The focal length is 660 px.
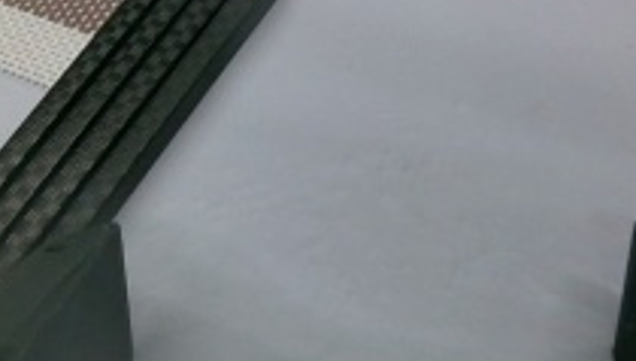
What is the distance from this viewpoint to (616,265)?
11.1cm

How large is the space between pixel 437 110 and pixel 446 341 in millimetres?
45

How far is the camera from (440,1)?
0.141 m

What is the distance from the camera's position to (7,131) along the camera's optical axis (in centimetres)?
12.5

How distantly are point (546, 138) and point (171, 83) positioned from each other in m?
0.071

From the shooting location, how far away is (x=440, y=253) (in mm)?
112

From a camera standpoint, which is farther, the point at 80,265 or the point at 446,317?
the point at 446,317

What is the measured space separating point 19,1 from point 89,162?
0.050 metres

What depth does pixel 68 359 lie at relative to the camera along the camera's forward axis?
72 mm

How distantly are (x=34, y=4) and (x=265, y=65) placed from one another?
0.052 metres

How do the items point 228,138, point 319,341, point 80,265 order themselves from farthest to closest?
1. point 228,138
2. point 319,341
3. point 80,265

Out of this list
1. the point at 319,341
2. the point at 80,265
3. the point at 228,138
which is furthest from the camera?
the point at 228,138

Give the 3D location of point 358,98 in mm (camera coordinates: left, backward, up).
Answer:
(-8, -128, 16)

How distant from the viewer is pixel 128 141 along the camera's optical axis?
0.117m

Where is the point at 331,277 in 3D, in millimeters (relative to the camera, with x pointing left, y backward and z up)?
(-2, -109, -16)

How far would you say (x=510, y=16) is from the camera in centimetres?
13.9

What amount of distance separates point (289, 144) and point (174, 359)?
1.74 inches

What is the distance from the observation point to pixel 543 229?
114 mm

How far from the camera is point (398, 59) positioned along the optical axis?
0.133 m

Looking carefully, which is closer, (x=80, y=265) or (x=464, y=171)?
(x=80, y=265)

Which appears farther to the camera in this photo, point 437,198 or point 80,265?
point 437,198

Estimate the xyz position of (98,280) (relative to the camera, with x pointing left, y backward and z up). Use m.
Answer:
(0.027, -0.081, -0.012)

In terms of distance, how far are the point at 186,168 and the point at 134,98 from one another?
0.016 metres
